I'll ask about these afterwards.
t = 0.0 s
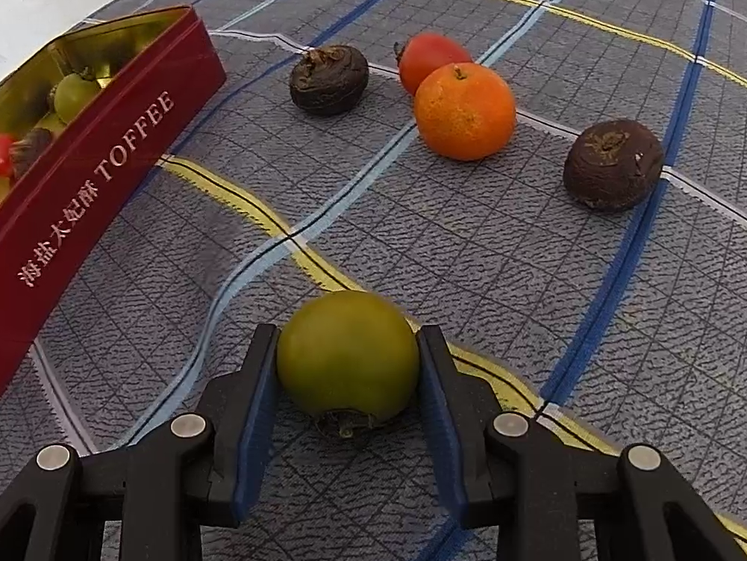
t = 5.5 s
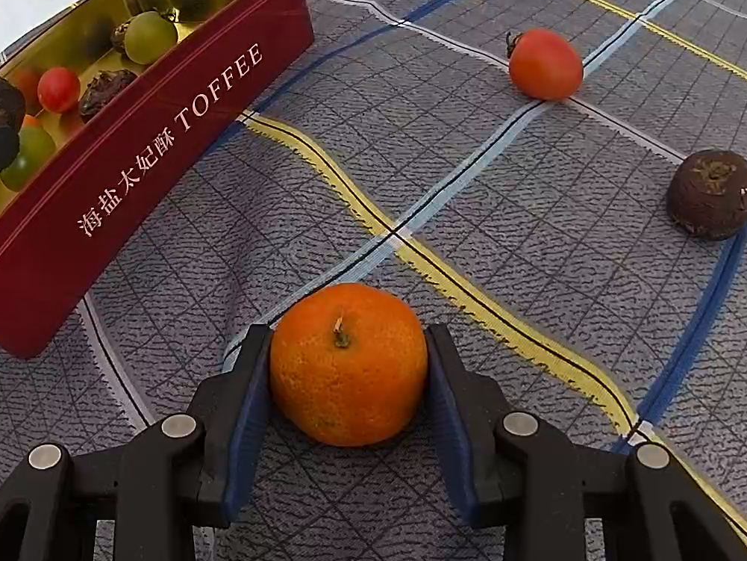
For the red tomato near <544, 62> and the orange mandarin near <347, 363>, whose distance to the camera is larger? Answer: the red tomato
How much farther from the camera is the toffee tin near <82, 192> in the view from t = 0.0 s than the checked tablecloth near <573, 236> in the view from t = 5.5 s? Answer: 1.6 inches
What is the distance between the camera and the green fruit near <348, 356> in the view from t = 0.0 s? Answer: 4.0 inches
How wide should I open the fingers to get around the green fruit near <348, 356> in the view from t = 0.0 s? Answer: 1.4 inches
